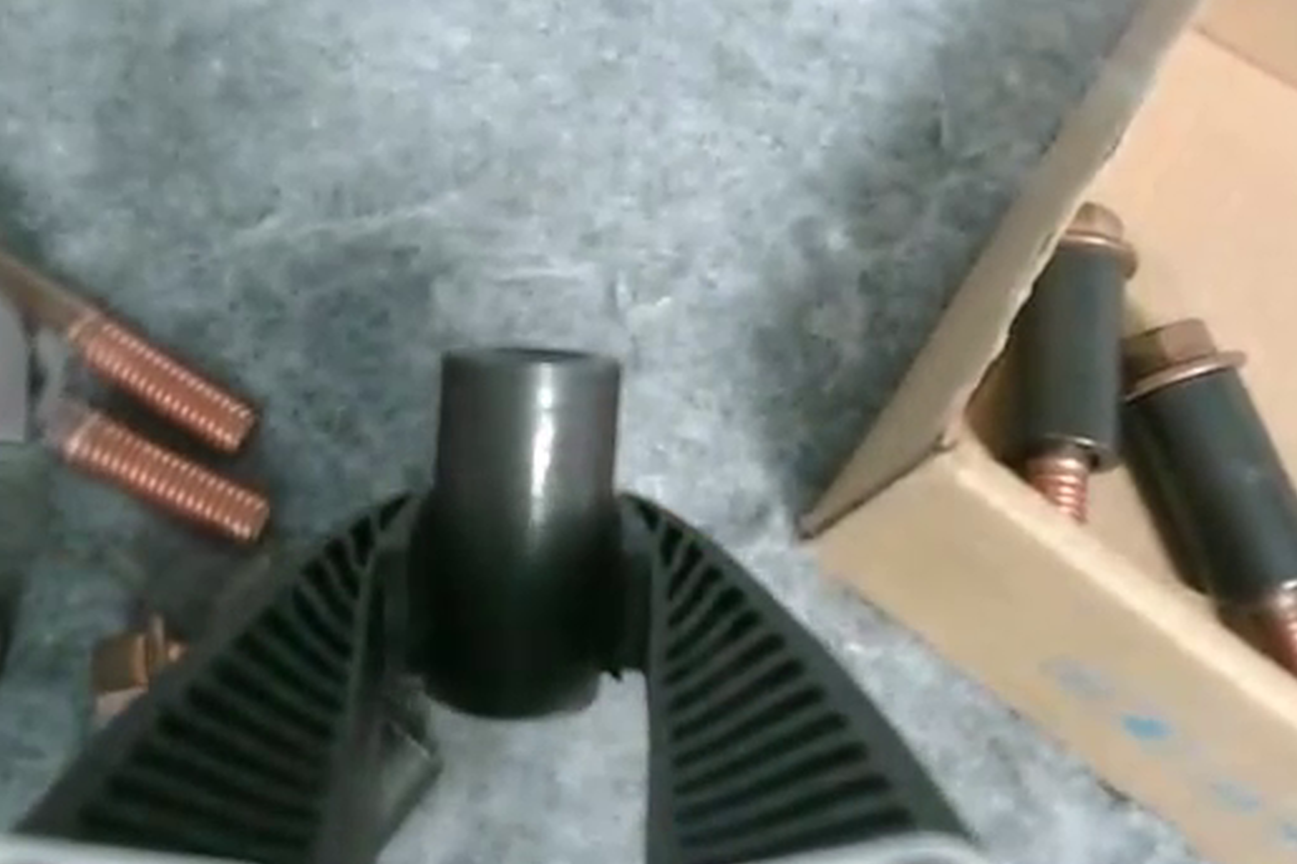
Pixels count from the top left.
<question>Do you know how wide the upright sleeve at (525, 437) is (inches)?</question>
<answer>About 0.9 inches across.</answer>
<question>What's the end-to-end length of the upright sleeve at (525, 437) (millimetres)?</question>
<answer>Around 38 millimetres long.</answer>
